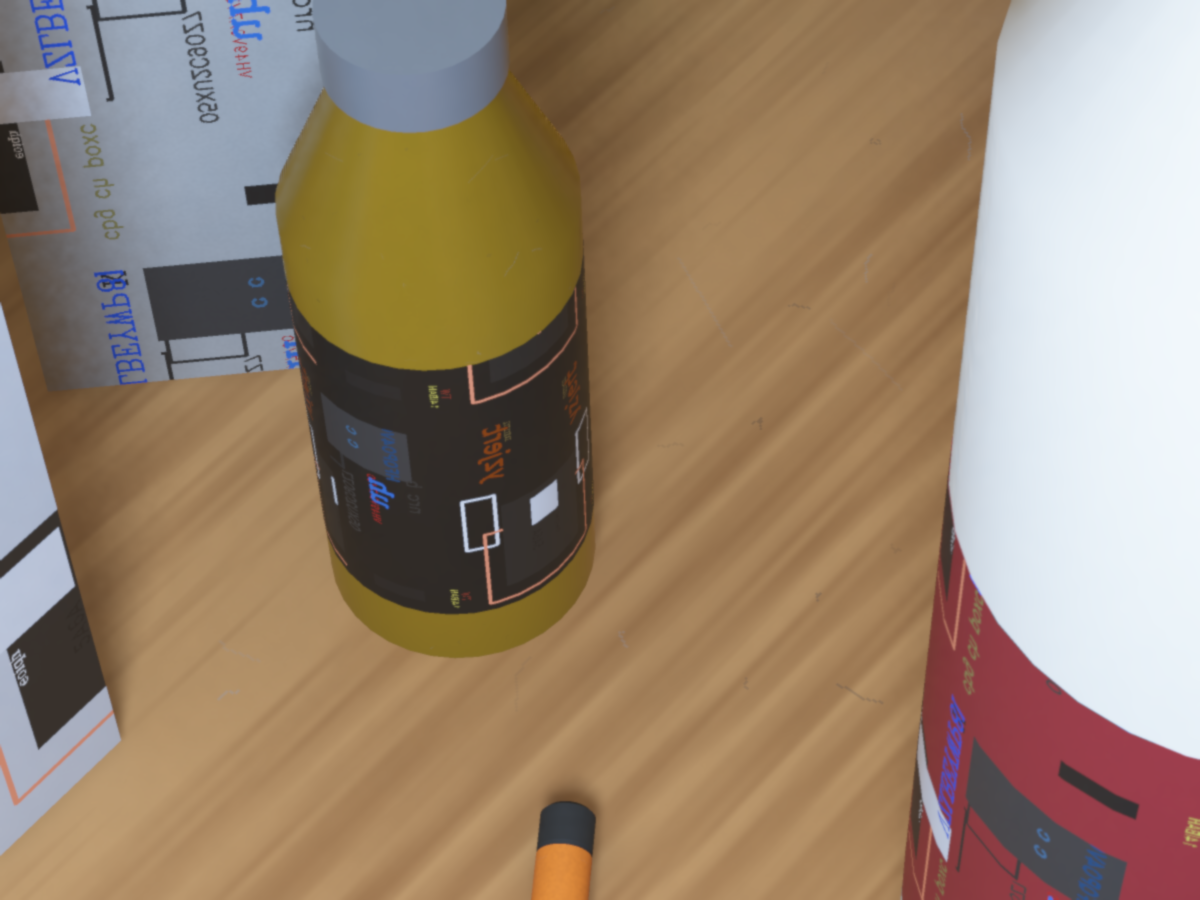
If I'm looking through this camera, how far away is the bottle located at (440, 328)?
0.517 metres

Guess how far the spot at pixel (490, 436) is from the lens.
0.544 metres

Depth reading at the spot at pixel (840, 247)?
0.654 metres

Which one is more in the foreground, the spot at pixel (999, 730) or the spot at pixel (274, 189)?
the spot at pixel (999, 730)

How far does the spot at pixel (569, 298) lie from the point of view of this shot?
0.534 metres

